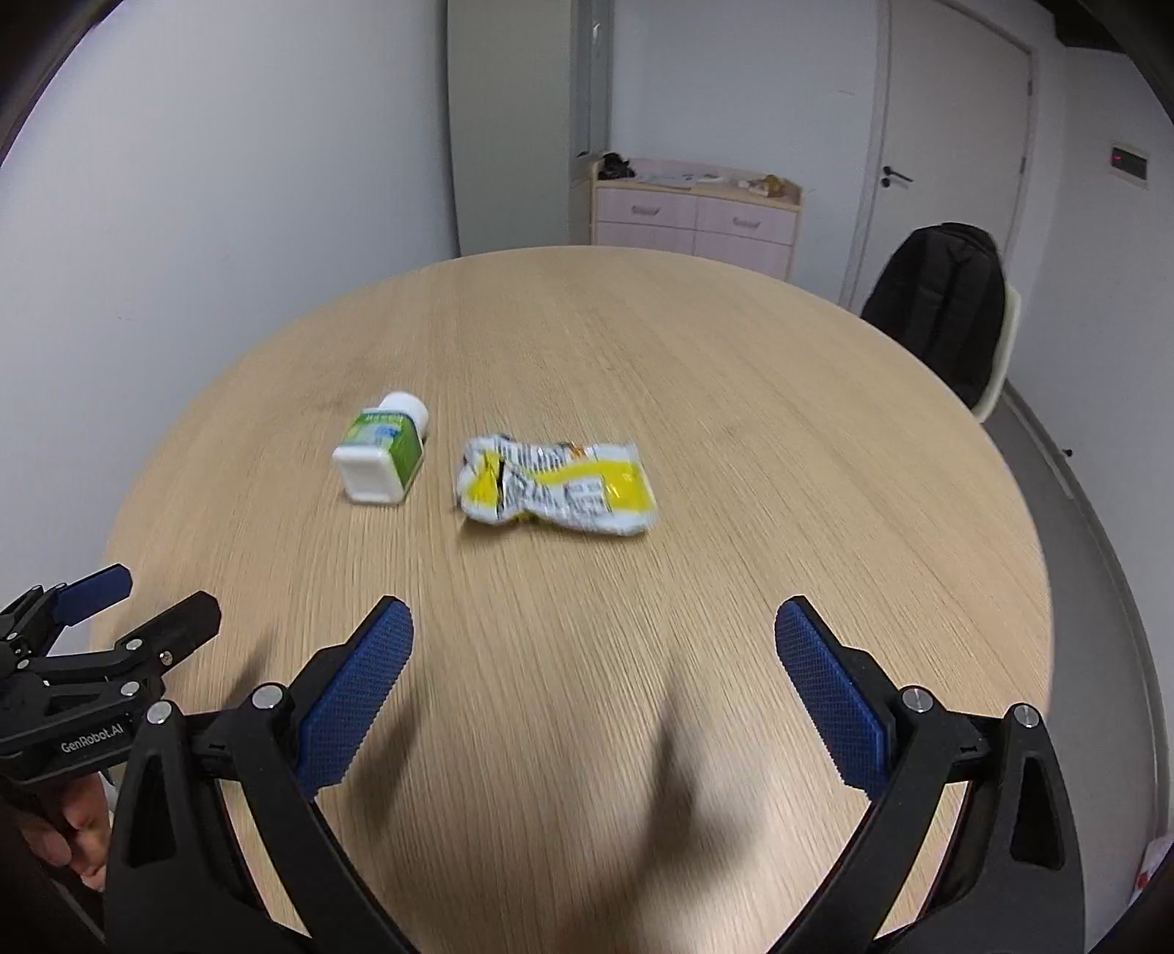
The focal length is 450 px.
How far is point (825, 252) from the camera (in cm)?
180.1
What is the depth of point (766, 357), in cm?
37.8
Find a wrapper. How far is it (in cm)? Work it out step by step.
Location: (557, 487)
Endpoints: (457, 478), (653, 493)
Size in the image = sqrt((653 - 457)**2 + (493 - 478)**2) = 197 px
Actual size ~ 10.9 cm
Depth = focal length * actual size / size in the image = 450 * 10.9 / 197 = 24.9 cm
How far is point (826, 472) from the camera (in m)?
0.27
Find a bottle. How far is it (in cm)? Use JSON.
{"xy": [382, 458], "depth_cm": 22.5}
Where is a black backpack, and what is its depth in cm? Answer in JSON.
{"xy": [942, 301], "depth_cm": 69.1}
